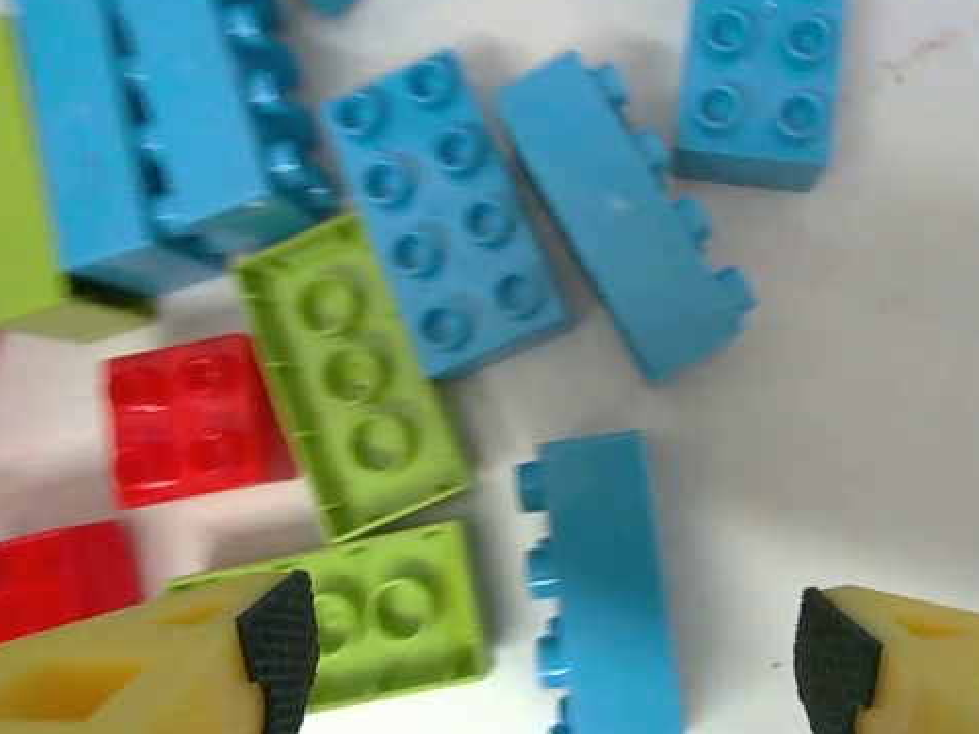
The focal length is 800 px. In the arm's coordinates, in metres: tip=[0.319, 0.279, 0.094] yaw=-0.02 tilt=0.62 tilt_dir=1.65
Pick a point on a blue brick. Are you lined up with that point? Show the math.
Blue brick: pixel (765, 49)
Going straight down, the gripper lands at: (606, 562)
Offset right in the image ≈ 0.032 m
Offset up in the image ≈ 0.100 m
Image right, in the arm's axes = (cos(yaw), sin(yaw)) = (cos(-0.02), sin(-0.02)) = (1.000, -0.020)
Image up, in the arm's axes = (-sin(yaw), cos(yaw)) = (0.020, 1.000)
Move = offset right × image right + offset up × image up = 0.032 × (1.000, -0.020) + 0.100 × (0.020, 1.000) = (0.034, 0.099) m
New position = tip + move = (0.319, 0.279) + (0.034, 0.099) = (0.353, 0.378) m
Distance to move = √(0.034² + 0.099²) = 0.105 m
Lined up (within 0.02 m)? 0.105 ≥ 0.02, so no
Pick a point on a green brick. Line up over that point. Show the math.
Green brick: pixel (370, 431)
Going straight down, the gripper lands at: (606, 562)
Offset right in the image ≈ -0.050 m
Offset up in the image ≈ 0.023 m
Image right, in the arm's axes = (cos(yaw), sin(yaw)) = (cos(-0.02), sin(-0.02)) = (1.000, -0.020)
Image up, in the arm's axes = (-sin(yaw), cos(yaw)) = (0.020, 1.000)
Move = offset right × image right + offset up × image up = -0.050 × (1.000, -0.020) + 0.023 × (0.020, 1.000) = (-0.050, 0.024) m
New position = tip + move = (0.319, 0.279) + (-0.050, 0.024) = (0.269, 0.303) m
Distance to move = √((-0.050)² + 0.024²) = 0.055 m
Lined up before the move (within 0.02 m)? 0.055 ≥ 0.02, so no
